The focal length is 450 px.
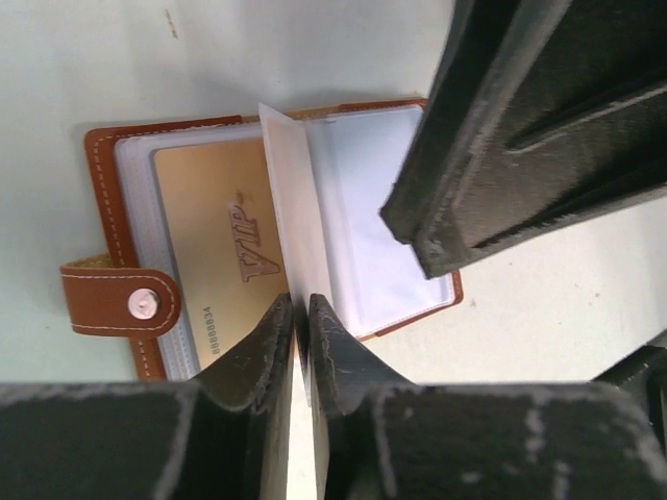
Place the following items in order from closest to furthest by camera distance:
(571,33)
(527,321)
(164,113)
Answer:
(571,33) → (164,113) → (527,321)

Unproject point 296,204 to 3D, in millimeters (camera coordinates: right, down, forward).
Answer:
(-14, -16, 162)

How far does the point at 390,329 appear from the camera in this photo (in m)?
0.207

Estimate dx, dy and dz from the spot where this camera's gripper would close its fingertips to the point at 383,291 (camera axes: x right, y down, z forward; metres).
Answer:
(0.033, 0.000, 0.052)

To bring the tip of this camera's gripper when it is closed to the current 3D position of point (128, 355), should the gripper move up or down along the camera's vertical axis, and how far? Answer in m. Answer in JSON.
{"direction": "down", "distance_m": 0.020}

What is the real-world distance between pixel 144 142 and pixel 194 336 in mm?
68

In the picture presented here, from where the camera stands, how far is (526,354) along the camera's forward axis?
274 mm

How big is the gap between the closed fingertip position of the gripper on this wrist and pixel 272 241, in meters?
0.032

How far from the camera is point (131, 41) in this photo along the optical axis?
153 mm

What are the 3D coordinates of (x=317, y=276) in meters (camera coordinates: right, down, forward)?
(-0.007, 0.010, 0.173)

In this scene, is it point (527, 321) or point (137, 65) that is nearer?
point (137, 65)

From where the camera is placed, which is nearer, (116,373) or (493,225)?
(493,225)

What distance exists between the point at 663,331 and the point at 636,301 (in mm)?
48

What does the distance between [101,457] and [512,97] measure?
110mm

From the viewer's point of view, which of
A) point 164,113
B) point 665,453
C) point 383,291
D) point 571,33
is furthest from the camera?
point 665,453

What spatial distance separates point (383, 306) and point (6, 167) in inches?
5.96

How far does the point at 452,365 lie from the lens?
0.794ft

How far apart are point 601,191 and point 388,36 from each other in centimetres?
13.3

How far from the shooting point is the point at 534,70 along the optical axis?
0.107m

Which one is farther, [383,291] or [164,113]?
[383,291]

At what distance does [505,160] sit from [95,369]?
0.146 meters

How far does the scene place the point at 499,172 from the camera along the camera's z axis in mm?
114

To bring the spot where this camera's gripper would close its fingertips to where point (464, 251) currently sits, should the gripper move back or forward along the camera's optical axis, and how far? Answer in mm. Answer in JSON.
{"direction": "back", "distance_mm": 30}

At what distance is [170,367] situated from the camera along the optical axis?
0.153 metres

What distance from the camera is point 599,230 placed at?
1.011ft

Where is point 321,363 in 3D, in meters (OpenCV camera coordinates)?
(-0.003, 0.023, 0.090)

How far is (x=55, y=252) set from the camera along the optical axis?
14.3 centimetres
